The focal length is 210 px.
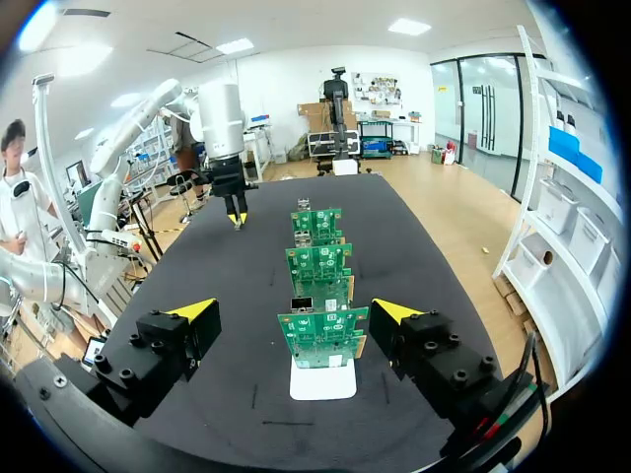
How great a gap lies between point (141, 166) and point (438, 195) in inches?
182.84

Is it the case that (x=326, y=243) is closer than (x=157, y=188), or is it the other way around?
(x=326, y=243)

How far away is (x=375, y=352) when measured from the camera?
0.228 m

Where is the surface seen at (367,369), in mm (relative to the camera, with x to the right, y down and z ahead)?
(81, 174, 210)

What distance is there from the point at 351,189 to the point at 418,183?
228.3cm

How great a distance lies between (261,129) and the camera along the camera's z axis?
314.5cm

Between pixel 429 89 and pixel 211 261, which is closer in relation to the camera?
pixel 211 261

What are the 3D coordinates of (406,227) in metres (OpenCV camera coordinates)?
(0.246, -0.007, 0.451)

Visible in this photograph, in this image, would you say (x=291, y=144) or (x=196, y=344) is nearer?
(x=196, y=344)

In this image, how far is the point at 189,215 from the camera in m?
2.517

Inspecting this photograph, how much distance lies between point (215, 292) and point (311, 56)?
4.163m

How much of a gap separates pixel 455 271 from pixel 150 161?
14.760 ft

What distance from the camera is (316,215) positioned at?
26.0 centimetres

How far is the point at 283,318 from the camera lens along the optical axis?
0.452ft

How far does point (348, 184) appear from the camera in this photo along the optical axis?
2.297 ft

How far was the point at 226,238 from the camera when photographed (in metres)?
0.512

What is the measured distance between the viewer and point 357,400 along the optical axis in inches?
6.91
